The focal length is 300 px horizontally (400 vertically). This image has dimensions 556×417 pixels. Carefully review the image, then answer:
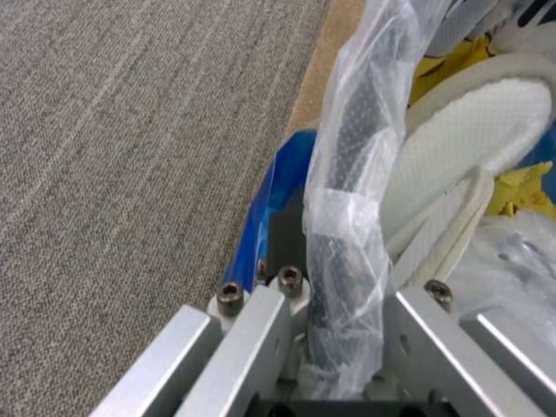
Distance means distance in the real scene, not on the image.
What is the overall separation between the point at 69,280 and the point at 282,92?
1.231ft

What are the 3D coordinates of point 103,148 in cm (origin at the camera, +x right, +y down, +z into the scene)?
(-24.7, -6.3, 43.0)

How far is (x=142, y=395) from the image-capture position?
6.6 centimetres

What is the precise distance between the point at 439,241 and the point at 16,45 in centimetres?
57.5

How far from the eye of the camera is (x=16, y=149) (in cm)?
40.0

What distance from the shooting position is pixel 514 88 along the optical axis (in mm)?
145

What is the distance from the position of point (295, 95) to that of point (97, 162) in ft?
1.038

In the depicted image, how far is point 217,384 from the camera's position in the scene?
6.6 cm

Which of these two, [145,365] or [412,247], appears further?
[412,247]

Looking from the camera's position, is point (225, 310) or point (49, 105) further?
point (49, 105)

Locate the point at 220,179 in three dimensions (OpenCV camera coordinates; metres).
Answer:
(-0.085, -0.032, 0.455)

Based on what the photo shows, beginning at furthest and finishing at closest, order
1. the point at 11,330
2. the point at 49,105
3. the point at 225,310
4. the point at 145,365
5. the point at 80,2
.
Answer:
the point at 80,2 → the point at 49,105 → the point at 11,330 → the point at 225,310 → the point at 145,365

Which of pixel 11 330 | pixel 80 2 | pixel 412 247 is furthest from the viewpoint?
pixel 80 2

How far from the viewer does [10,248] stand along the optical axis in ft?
1.202

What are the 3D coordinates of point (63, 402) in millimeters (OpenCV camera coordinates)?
(-237, 161, 335)

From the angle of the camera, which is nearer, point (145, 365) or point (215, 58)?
point (145, 365)

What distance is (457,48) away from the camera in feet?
0.470

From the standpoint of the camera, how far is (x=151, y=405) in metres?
0.064

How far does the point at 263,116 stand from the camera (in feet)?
1.649

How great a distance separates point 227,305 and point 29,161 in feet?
1.447

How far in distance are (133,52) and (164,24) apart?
65mm

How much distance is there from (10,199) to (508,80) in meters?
0.509

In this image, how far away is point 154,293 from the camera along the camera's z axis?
1.274 ft
